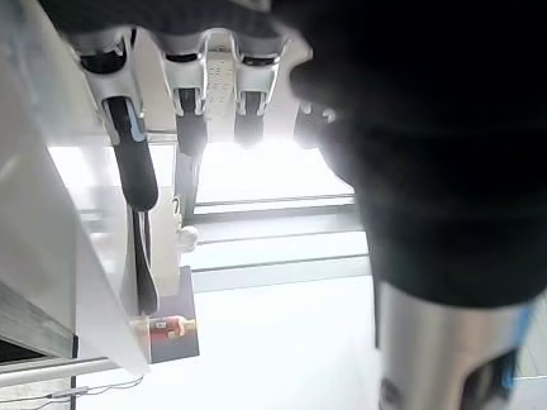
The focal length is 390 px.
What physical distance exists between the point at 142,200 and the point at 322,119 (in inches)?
2.92

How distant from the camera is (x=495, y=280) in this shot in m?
0.062

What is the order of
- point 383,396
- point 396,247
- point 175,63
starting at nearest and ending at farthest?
point 396,247, point 383,396, point 175,63

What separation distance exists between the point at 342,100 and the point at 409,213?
2.0cm

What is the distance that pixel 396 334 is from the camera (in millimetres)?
76

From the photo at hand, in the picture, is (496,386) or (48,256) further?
(48,256)

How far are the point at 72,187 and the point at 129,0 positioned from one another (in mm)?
71

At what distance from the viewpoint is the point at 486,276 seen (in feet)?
0.200

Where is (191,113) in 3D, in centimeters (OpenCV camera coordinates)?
(-3.4, -3.8, 16.5)

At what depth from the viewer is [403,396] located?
81 mm

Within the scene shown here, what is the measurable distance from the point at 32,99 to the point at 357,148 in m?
0.074

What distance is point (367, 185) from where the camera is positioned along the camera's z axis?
66 millimetres

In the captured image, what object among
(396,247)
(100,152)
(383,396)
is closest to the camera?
(396,247)

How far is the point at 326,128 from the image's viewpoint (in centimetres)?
7.2

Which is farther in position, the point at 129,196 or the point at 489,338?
the point at 129,196

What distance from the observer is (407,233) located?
64mm

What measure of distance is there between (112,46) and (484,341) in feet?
0.336

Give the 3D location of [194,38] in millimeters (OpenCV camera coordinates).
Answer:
(-23, -48, 117)

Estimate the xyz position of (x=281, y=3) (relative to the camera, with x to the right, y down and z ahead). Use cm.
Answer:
(0.1, -3.1, 6.2)

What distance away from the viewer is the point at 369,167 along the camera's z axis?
0.209 feet

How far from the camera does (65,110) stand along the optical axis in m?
0.125

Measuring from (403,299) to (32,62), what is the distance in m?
0.096

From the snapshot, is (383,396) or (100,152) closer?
(383,396)
